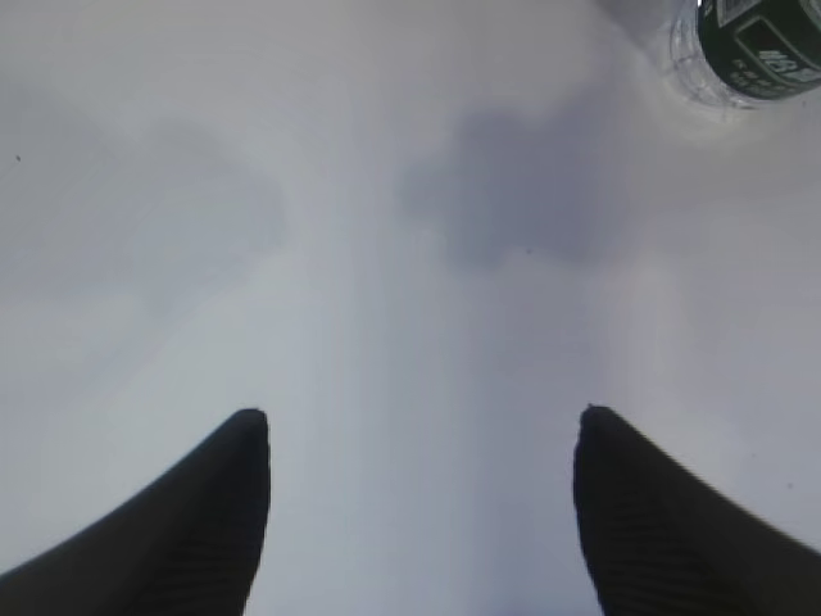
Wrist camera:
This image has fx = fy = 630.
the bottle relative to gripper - 115 mm to the right; 69 mm up; 138 mm forward
